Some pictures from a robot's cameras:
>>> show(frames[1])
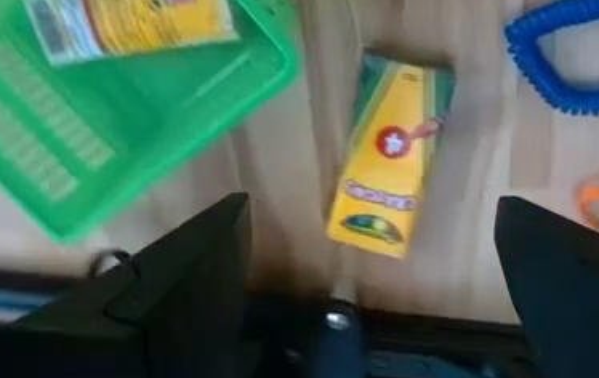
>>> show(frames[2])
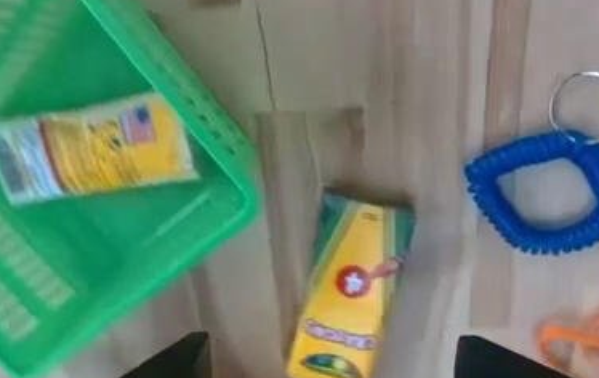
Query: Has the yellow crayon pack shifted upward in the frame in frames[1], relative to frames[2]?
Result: yes
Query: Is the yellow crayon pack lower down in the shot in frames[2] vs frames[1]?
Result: yes
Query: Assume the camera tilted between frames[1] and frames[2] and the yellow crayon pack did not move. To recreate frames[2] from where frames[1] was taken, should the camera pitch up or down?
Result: up
